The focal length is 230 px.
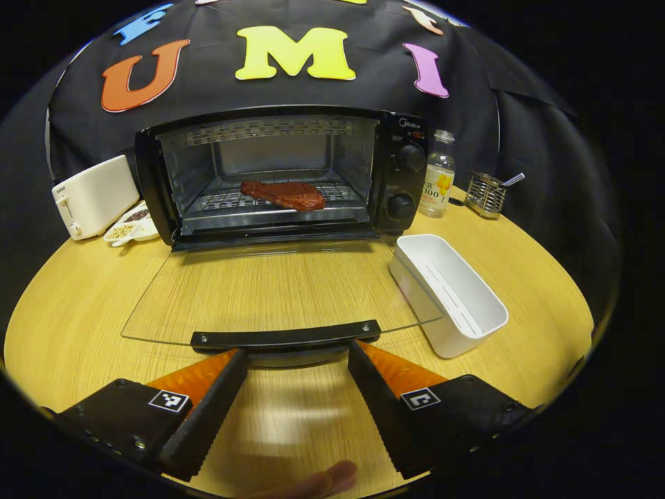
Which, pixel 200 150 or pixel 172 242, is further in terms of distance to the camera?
pixel 200 150

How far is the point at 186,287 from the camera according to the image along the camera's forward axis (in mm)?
207

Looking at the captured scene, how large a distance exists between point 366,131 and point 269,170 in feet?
0.861

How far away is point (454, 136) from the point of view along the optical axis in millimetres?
608

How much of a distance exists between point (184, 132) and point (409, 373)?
0.293m

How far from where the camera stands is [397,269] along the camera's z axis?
9.36 inches

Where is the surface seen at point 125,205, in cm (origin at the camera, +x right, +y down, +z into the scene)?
(-48.5, -12.7, 34.5)

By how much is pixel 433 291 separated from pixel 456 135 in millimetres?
760

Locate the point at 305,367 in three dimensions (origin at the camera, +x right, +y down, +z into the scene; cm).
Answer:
(-1.8, 10.6, 15.2)

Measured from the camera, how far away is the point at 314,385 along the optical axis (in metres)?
0.139

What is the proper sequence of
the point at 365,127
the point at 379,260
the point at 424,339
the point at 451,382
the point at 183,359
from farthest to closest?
the point at 379,260 > the point at 365,127 > the point at 424,339 > the point at 183,359 > the point at 451,382

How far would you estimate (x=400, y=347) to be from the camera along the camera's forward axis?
0.177m

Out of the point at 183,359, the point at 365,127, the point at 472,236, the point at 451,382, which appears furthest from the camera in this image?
the point at 472,236

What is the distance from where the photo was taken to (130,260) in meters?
0.230

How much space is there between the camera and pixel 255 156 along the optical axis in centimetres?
39.8

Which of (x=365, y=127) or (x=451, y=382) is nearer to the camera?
(x=451, y=382)

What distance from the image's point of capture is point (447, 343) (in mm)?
151

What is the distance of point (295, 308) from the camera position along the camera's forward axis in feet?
0.666

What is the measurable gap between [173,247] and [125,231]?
0.164 m

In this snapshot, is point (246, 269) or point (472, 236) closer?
point (246, 269)

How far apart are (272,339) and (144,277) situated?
8.40 inches

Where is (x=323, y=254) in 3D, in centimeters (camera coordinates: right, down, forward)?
(-1.2, 0.6, 28.0)

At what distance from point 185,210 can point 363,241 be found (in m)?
0.252
